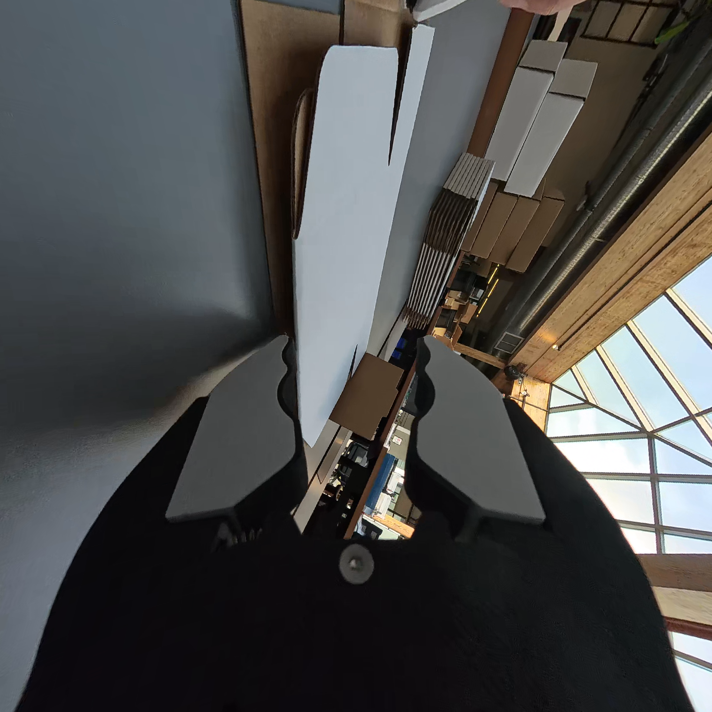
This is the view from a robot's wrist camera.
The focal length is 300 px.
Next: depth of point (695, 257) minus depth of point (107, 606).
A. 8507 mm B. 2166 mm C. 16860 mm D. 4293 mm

D

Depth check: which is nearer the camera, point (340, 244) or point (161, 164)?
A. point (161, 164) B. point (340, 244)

A

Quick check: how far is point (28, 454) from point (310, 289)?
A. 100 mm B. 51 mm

A

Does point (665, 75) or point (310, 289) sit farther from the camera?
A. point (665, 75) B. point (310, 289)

A

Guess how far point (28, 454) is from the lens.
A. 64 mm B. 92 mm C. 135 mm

A

